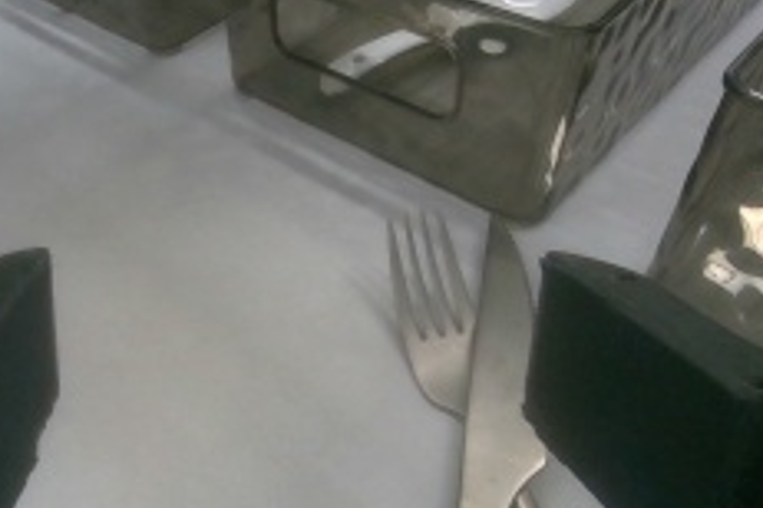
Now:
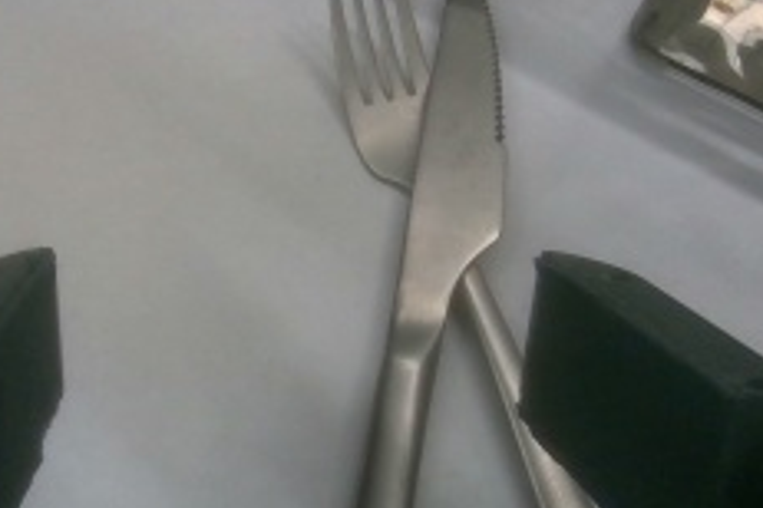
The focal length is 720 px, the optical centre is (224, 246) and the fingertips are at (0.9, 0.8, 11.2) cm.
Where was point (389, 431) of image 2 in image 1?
out of view
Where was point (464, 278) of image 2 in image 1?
[517, 502]
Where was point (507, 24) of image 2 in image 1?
[538, 272]
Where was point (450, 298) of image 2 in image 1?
out of view
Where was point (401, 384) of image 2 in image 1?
out of view
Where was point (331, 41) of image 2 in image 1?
[390, 284]
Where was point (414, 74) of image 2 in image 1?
[462, 314]
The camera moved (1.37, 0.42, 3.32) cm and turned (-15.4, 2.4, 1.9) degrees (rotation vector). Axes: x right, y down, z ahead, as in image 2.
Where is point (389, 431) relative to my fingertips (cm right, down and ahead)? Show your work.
In image 1: out of view, so can't triangulate
Depth by eye ~ 14.6 cm
Right of the camera = (x - centre x) * depth / focal length = (389 - 224) * 14.6 / 720 = 3.3 cm
Down from the camera = (y - centre y) * depth / focal length = (431 - 246) * 14.6 / 720 = 3.8 cm
Offset = (right, down, depth) - fingertips = (3.3, 3.8, 14.6) - (0.9, 0.8, 11.2) = (2.4, 3.0, 3.4) cm
Between the fingers? no
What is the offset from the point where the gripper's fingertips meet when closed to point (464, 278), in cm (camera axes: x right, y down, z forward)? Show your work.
In image 1: (517, 502)
Lens distortion: small
Corrected for the turn = (517, 502) rotated by (15.4, -2.4, -1.9) degrees = (472, 288)
Shift in y = 288 - 278 = 10 px
Pixels from centre = 288 - 246 = 42 px
Depth = (focal length * move down - pixels from centre * move ahead) / shift = (720 * 0.42 - 42 * 3.32) / 10 = (302.4 - 139.44) / 10 = 162.96 / 10 = 16.3 cm
Right of the camera = (x - centre x) * depth / focal length = (464 - 224) * 16.3 / 720 = 5.4 cm
Down from the camera = (y - centre y) * depth / focal length = (278 - 246) * 16.3 / 720 = 0.7 cm
Offset = (right, down, depth) - fingertips = (5.4, 0.7, 16.3) - (0.9, 0.8, 11.2) = (4.5, -0.1, 5.1) cm
Between the fingers? no
